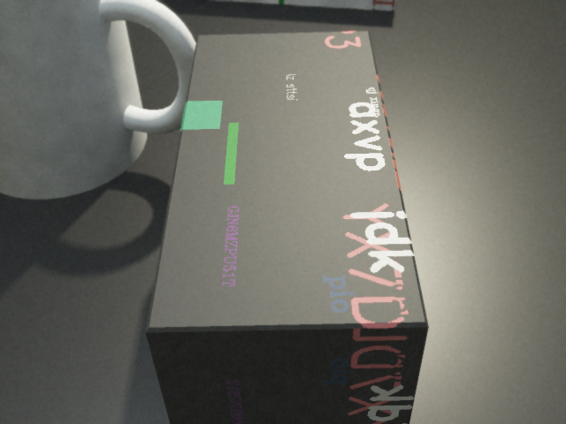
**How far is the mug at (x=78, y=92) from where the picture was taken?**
Roughly 262 mm from the viewpoint.

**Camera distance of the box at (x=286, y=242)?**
About 164 mm.

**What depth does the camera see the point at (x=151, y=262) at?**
I'd say 259 mm.

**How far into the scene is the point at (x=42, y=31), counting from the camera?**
The camera is 240 mm from the point at (x=42, y=31).

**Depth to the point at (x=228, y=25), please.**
The camera is 395 mm from the point at (x=228, y=25).

